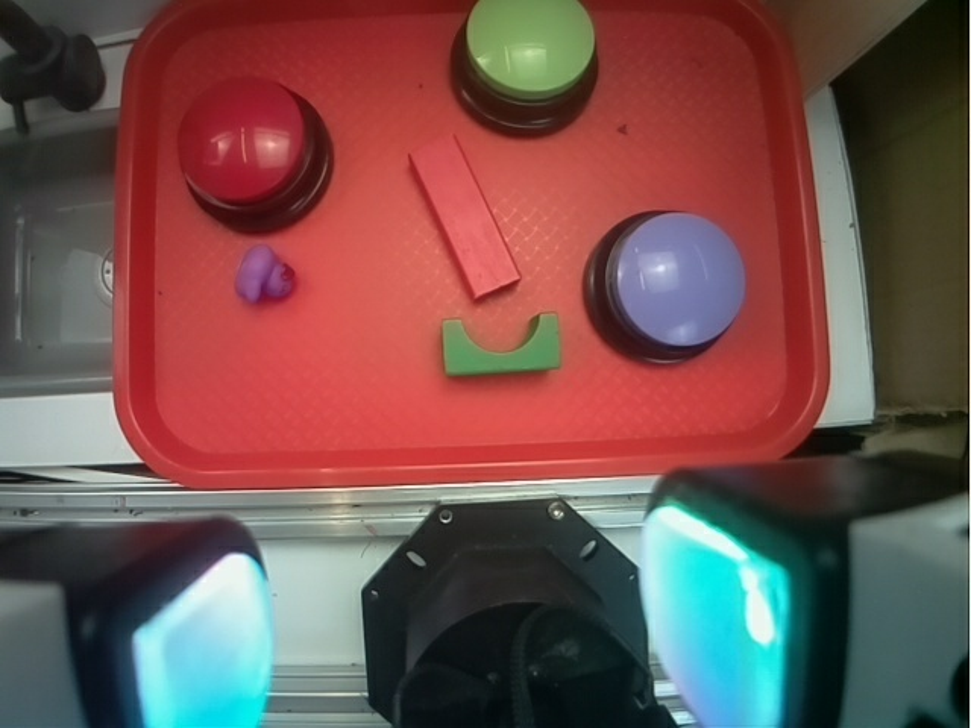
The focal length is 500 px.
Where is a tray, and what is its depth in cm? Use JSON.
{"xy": [153, 426], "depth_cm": 27.5}
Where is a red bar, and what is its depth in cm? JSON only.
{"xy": [463, 213], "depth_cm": 27.7}
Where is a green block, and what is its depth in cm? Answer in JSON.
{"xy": [502, 363], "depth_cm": 25.9}
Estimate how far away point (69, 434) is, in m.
0.280
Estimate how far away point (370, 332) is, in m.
0.285
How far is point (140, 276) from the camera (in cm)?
27.7
